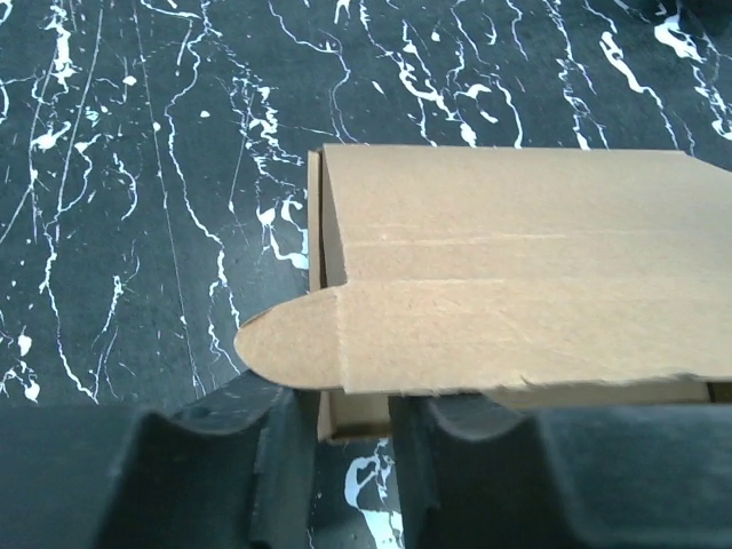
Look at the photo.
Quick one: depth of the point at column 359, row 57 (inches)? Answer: ~10.9 inches
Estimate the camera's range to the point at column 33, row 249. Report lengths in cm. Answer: ~21.4 centimeters
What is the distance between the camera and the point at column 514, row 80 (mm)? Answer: ~282 millimeters
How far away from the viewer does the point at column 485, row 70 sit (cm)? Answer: ~28.3 centimeters
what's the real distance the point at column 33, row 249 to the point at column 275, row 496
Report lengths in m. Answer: ~0.203 meters
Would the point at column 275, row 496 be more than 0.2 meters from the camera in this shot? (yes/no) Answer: no
